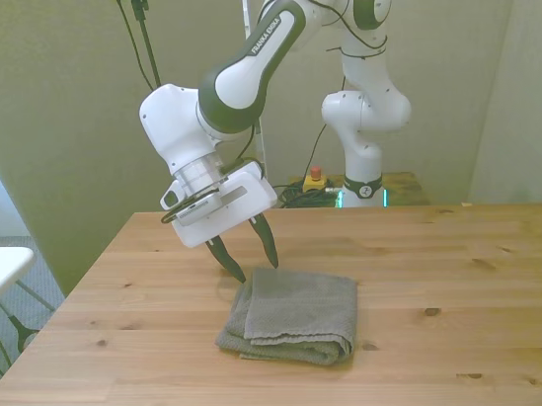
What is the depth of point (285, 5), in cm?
62.8
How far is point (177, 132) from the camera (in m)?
0.616
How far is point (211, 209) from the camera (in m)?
0.673
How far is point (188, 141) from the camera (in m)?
0.625
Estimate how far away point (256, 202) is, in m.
0.641
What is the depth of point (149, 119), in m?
0.614
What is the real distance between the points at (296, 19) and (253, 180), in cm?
27.2
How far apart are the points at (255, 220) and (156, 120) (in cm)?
22.1
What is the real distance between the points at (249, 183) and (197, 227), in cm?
13.5
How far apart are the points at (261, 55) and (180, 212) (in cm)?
29.3
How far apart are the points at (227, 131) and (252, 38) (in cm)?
14.7
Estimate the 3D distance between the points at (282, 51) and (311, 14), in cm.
13.3
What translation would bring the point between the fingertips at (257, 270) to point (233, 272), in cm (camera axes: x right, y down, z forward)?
-4.4, 0.4, 0.4
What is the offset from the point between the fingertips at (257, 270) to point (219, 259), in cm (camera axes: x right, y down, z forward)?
-6.8, -2.0, 0.1
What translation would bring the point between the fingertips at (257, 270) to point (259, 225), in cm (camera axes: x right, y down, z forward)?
0.9, -8.0, -4.6
